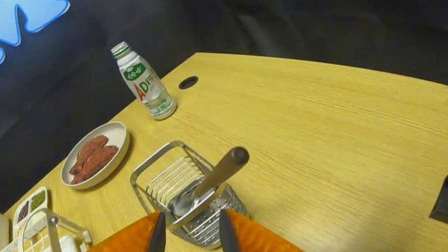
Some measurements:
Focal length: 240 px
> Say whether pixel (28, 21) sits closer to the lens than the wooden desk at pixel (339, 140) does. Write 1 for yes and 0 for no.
0
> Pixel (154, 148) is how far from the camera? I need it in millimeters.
About 421 mm.
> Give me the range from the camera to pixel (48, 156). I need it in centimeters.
About 58.2 cm.
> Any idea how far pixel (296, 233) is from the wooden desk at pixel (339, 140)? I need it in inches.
About 5.3 in.
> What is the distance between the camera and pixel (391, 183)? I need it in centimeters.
About 18.6 cm.
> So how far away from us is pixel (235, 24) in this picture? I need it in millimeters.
About 875 mm.
